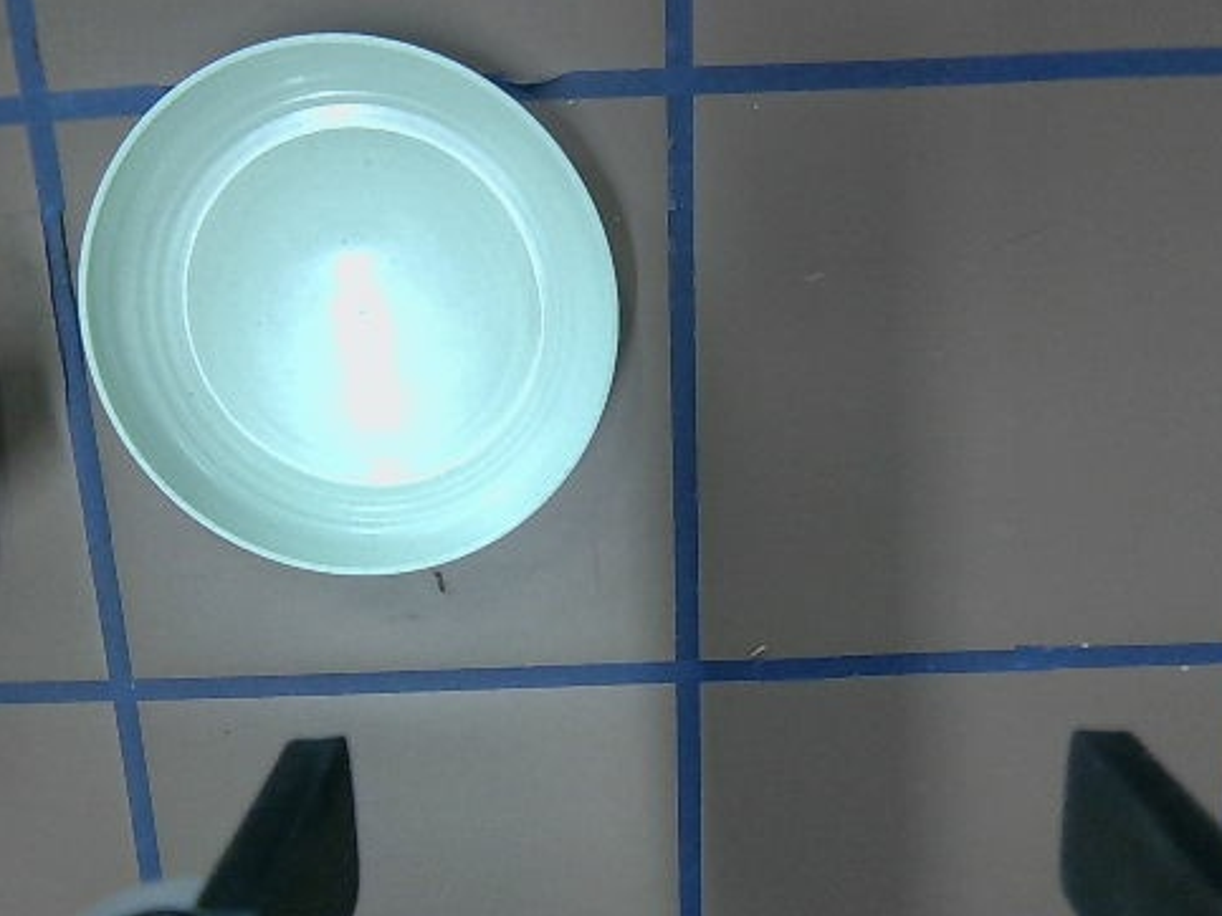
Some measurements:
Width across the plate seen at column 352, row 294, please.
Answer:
Approx. 7.7 in.
